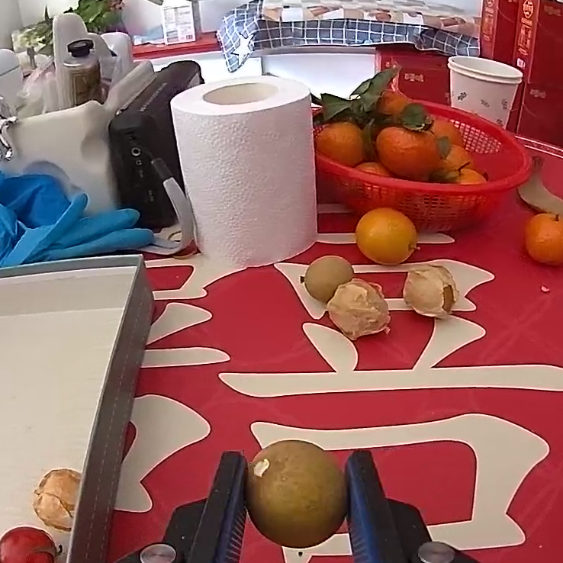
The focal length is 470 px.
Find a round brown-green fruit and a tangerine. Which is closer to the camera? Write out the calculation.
Round brown-green fruit: at (294, 483), depth ~ 10.8 cm
Tangerine: at (548, 235), depth ~ 26.3 cm
Compare the depths: 10.8 < 26.3
Answer: round brown-green fruit
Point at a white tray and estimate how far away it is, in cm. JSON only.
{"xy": [6, 376], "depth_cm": 22.6}
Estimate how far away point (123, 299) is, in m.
0.26
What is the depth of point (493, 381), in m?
0.22
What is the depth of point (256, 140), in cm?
22.5
